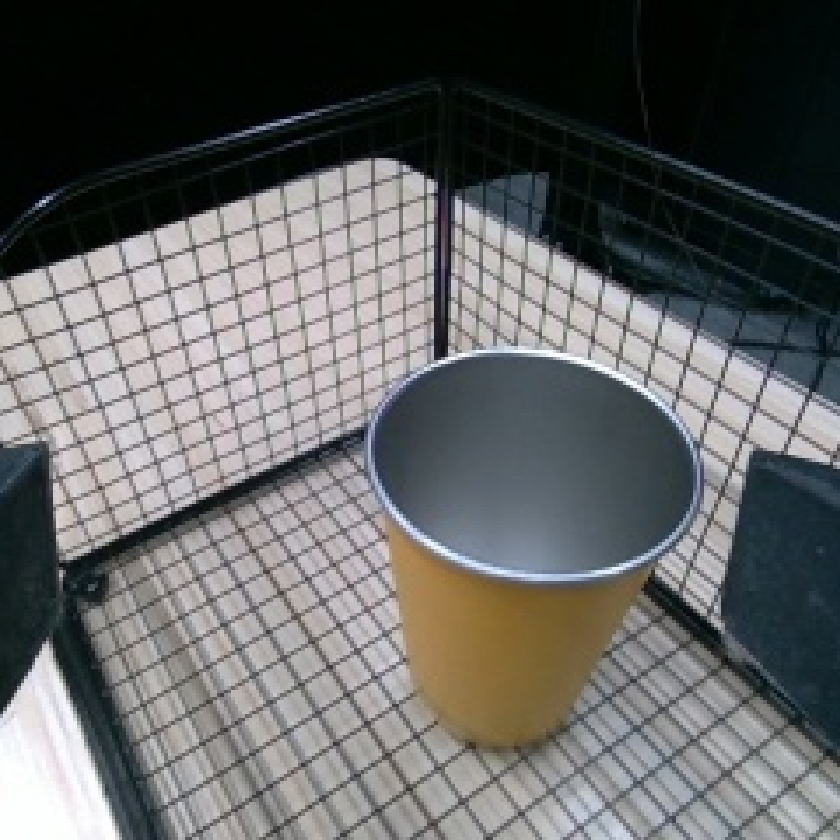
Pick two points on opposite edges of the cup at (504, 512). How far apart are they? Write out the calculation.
True size ≈ 10.9 cm
Edge pixels: (409, 664), (597, 365)
Apparent size = √((597 − 409)² + (664 − 365)²) = 353 px
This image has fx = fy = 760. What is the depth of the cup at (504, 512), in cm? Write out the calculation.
Distance = focal length × true size / apparent size = 760 × 10.9 / 353 = 23.5 cm
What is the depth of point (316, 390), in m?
0.402
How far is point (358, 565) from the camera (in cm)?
32.1
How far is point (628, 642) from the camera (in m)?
0.283
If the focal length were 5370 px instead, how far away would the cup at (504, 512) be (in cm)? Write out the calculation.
Distance = focal length × true size / apparent size = 5370 × 10.9 / 353 = 165.8 cm
